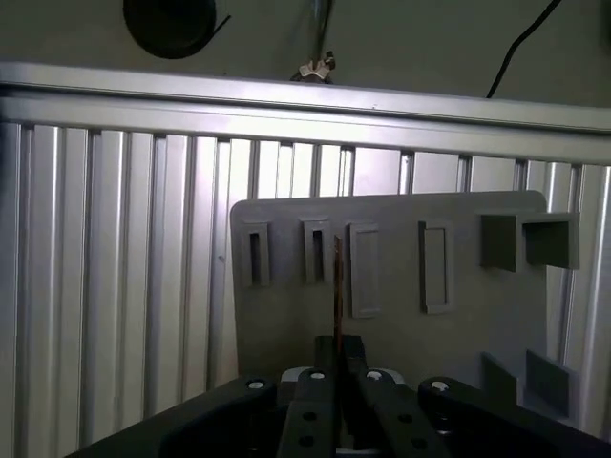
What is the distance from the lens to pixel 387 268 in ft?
0.792

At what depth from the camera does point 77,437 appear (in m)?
0.240

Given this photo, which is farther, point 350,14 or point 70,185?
point 350,14

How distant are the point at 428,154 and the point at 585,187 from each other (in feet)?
0.375

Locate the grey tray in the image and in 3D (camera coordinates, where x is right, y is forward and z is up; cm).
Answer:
[450,343], at (9.5, 24.8, -7.3)

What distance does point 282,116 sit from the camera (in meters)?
0.243

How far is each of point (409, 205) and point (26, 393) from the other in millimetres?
272

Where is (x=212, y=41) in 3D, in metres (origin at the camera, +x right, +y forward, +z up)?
(-0.255, 1.019, 0.521)

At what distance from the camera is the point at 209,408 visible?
0.096 meters

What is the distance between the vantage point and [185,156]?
0.776 feet

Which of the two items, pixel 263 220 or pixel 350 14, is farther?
pixel 350 14

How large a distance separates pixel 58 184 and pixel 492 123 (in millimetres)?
282

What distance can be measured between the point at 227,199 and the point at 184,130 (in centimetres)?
5.1

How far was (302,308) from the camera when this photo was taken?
23.9 cm

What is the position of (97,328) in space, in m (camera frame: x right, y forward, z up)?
(-0.133, 0.238, -0.061)

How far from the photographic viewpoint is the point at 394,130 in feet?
0.801

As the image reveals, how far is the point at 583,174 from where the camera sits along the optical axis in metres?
0.256
